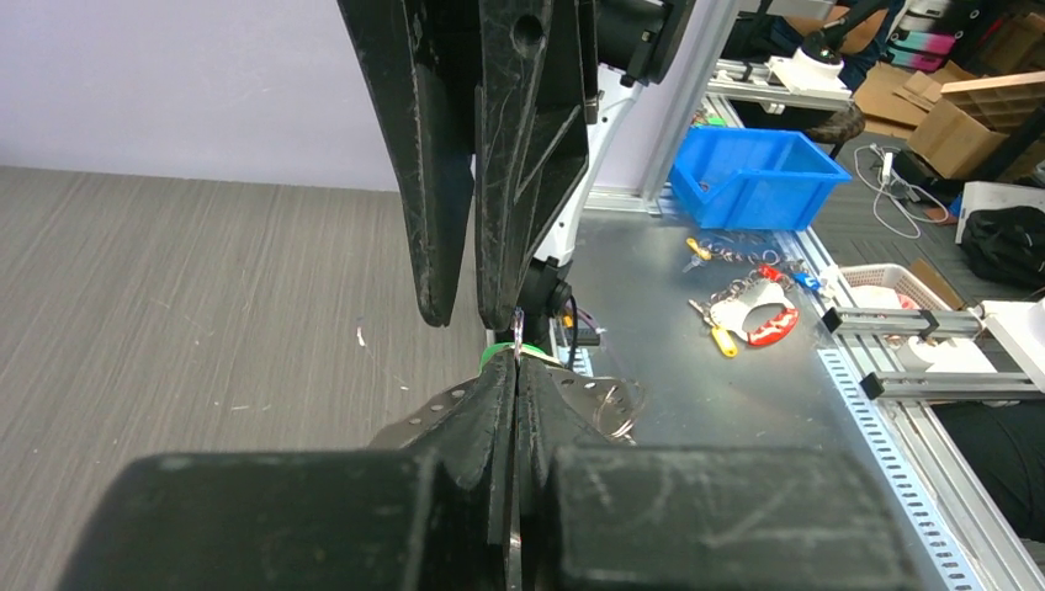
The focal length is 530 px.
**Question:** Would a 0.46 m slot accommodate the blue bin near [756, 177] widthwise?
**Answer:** yes

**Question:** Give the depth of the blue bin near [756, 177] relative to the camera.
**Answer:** 31.7 in

